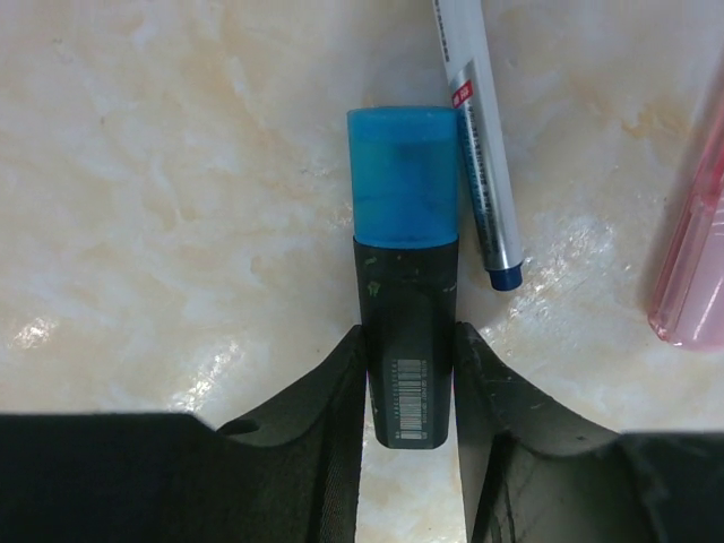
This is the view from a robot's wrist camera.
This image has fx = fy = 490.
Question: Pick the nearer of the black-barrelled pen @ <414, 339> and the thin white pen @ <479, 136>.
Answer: thin white pen

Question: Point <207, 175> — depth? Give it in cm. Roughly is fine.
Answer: 14

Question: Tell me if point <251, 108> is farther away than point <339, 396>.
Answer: Yes.

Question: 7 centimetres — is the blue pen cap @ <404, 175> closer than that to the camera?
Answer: No.

